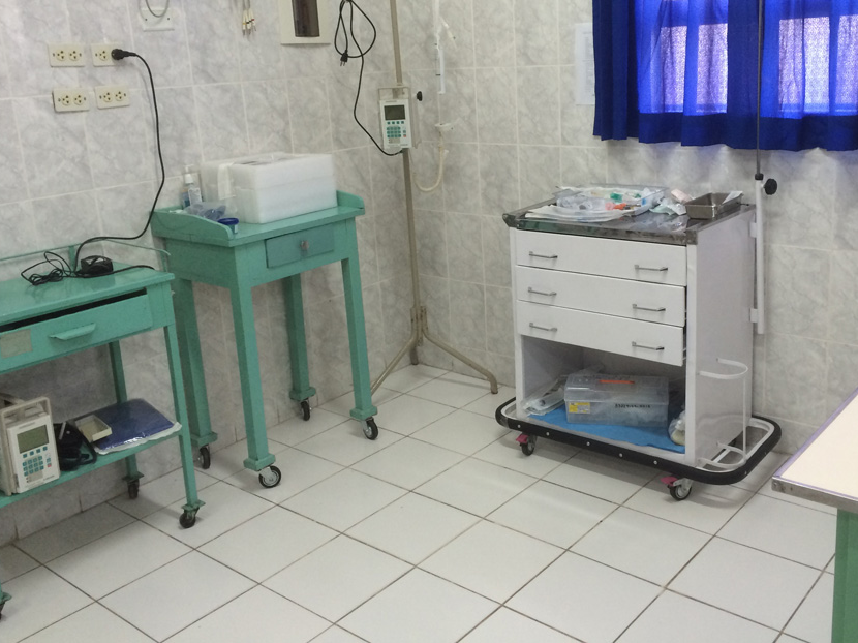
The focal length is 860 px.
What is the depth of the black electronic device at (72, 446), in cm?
258.6
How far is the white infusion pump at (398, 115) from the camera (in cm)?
353.1
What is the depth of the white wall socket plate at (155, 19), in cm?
302.0
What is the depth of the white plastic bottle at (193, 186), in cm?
311.3
